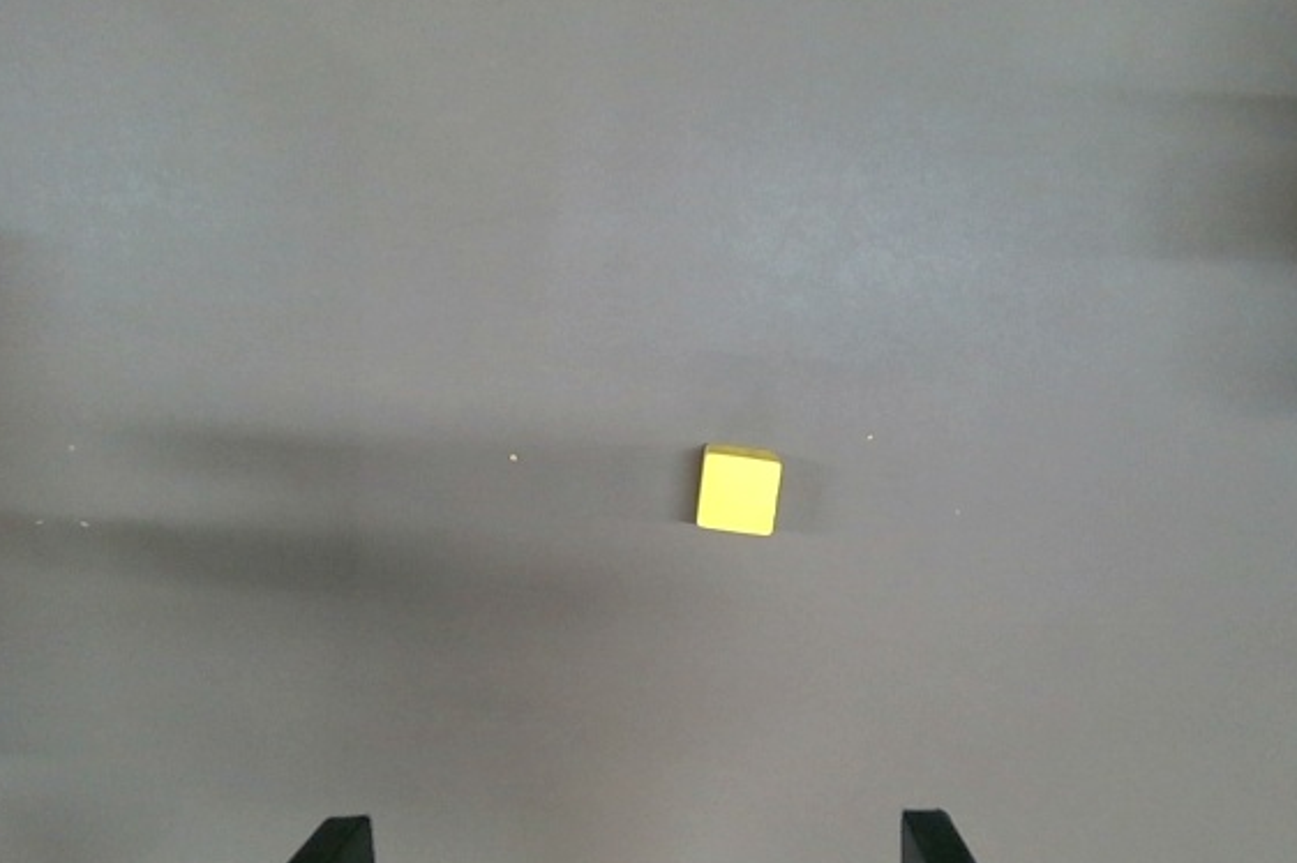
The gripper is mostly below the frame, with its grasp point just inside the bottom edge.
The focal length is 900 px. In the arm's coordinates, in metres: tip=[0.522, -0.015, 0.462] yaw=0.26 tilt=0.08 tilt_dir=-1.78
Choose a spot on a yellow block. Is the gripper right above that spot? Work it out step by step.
Yellow block: at (741, 478)
Where the gripper would land: (699, 467)
Gap right in the image ≈ 0.028 m
Gap up in the image ≈ 0.000 m
Image right, in the arm's axes = (cos(yaw), sin(yaw)) = (cos(0.26), sin(0.26)) = (0.966, 0.257)
Image up, in the arm's axes = (-sin(yaw), cos(yaw)) = (-0.257, 0.966)
Move = gap right * image right + gap up * image up = 0.028 * (0.966, 0.257) + 0.000 * (-0.257, 0.966) = (0.027, 0.007) m
New position = tip + move = (0.522, -0.015) + (0.027, 0.007) = (0.549, -0.008) m
Distance to move = sqrt(0.027^2 + 0.007^2) = 0.028 m
Lined up (within 0.02 m)? 0.028 >= 0.02, so no
